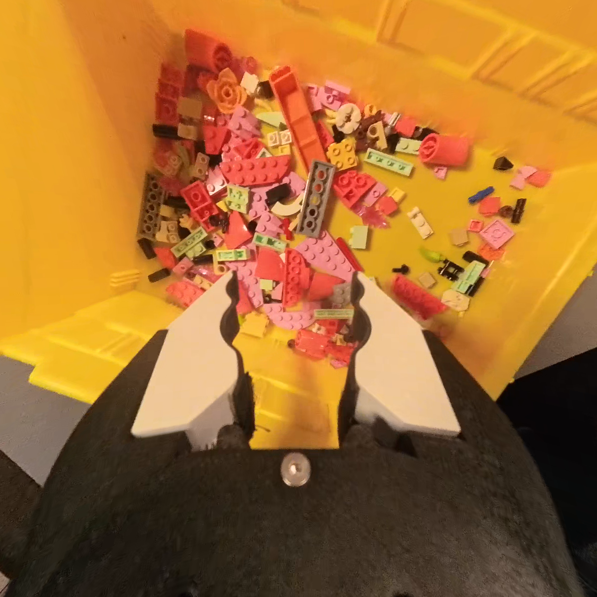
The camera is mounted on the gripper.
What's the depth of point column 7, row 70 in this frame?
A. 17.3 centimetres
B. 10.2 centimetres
B. 10.2 centimetres

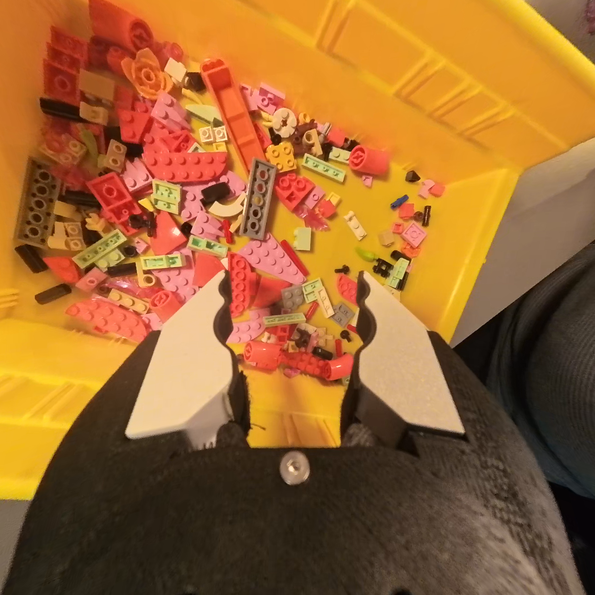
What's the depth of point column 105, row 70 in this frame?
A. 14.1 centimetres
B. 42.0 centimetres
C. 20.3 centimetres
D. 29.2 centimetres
A. 14.1 centimetres

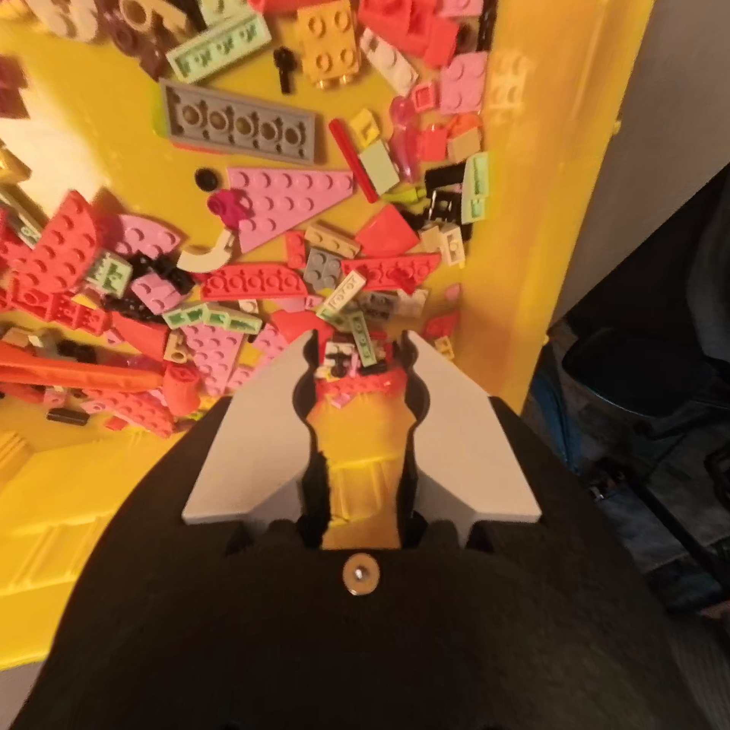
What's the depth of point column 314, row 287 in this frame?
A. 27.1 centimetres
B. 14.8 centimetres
B. 14.8 centimetres

